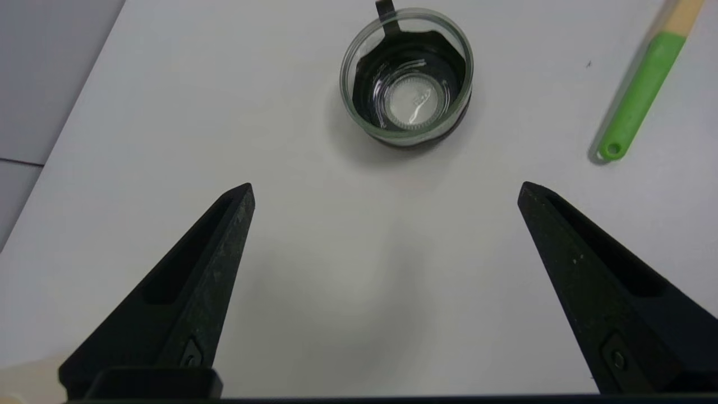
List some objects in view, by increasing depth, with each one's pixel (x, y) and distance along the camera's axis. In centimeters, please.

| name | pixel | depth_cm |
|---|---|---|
| green handled wooden utensil | [664, 47] | 20.2 |
| glass cup | [405, 80] | 24.4 |

